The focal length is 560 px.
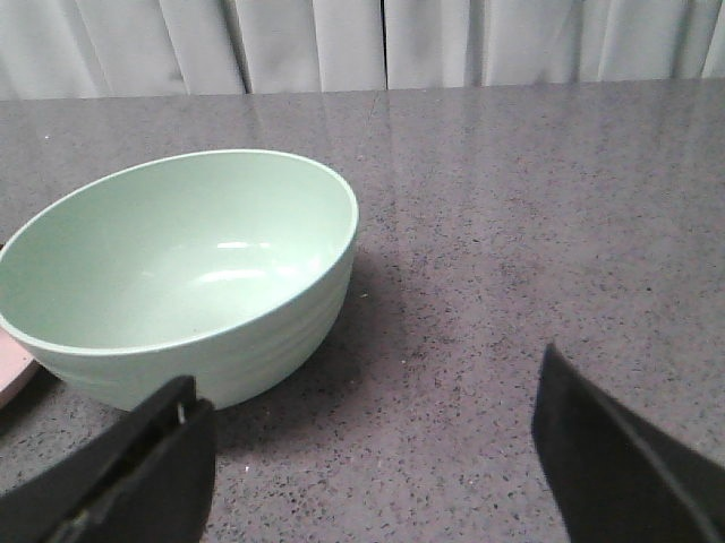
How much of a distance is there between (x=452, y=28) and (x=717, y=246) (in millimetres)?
424

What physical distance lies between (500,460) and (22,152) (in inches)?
26.03

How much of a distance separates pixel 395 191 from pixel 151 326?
25.6 cm

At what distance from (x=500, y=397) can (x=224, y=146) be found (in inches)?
17.78

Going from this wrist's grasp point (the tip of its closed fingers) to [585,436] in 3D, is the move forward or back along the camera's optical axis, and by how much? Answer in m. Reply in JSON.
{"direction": "back", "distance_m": 0.025}

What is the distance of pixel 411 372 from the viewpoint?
34.0cm

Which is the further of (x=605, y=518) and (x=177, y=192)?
(x=177, y=192)

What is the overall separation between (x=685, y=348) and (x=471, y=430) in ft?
0.47

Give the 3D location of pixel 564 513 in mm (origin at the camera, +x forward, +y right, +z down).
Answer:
(102, 37, 46)

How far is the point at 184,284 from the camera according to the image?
0.40 meters

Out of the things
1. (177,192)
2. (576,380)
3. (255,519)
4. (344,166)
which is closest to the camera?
(576,380)

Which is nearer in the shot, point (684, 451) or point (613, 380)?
point (684, 451)

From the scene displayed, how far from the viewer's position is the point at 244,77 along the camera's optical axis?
2.572ft

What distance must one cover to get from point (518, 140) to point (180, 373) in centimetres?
45.9

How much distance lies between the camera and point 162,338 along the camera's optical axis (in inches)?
14.42

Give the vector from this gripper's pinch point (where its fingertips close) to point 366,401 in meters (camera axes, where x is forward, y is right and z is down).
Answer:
(0.209, 0.001, 0.051)

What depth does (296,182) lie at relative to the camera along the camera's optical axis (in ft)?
1.24

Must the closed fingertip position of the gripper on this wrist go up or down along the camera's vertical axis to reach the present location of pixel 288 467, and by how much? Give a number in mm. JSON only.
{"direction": "down", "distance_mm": 78}

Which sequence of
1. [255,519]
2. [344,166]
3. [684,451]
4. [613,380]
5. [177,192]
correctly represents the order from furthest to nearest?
[344,166] → [177,192] → [613,380] → [255,519] → [684,451]

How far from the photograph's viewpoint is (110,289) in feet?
1.21

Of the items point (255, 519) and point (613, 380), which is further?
point (613, 380)

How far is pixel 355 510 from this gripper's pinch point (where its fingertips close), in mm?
181

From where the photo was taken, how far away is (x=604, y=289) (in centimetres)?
38.8

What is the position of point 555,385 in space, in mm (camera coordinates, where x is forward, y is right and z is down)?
(103, 36, 23)

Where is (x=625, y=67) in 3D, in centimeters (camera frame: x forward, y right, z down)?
(69.5, 32.9, -23.6)

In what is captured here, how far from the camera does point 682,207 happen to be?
0.46m

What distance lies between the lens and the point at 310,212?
1.235ft
